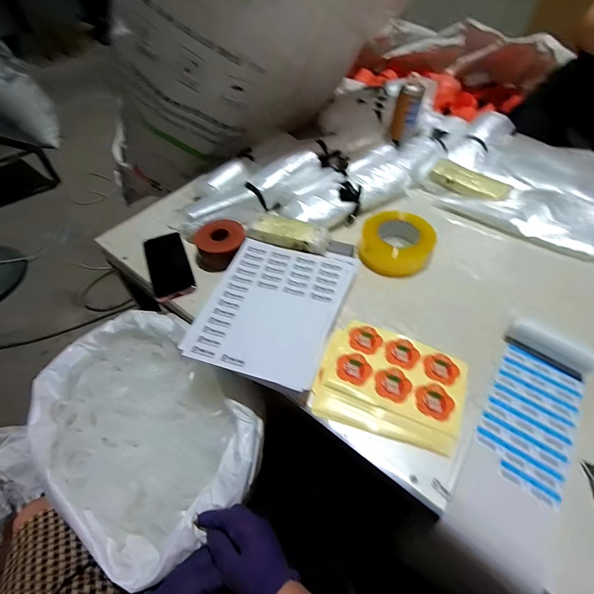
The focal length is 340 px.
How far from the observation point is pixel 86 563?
0.490m

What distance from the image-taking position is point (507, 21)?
6.706ft

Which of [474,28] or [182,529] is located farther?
[474,28]

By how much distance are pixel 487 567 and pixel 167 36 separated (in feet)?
3.434

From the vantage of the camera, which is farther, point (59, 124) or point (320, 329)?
point (59, 124)

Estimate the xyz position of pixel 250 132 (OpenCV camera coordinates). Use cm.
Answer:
(-12.4, -43.1, 89.2)

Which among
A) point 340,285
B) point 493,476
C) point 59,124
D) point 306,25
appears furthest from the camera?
point 59,124

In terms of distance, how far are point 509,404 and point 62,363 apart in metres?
0.707

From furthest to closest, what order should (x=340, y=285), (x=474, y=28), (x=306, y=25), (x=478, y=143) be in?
1. (x=474, y=28)
2. (x=478, y=143)
3. (x=306, y=25)
4. (x=340, y=285)

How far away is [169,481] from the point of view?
1.706 ft

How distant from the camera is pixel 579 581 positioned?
1.422ft

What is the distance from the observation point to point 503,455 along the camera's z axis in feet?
1.484

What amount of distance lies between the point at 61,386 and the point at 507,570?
670mm

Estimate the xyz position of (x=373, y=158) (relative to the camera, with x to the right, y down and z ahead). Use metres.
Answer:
(0.180, -0.323, 0.802)

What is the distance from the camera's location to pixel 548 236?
691 millimetres

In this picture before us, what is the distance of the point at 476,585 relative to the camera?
47.5 centimetres

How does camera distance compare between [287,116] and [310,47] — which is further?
[287,116]

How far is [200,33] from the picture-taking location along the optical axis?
69.2 cm

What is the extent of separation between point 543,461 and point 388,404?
202 mm

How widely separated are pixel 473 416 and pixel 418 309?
193 mm

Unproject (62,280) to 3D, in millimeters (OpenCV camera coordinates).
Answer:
(-977, -66, 1392)

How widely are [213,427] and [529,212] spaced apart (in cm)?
73.7

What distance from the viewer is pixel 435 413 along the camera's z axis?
1.575 ft
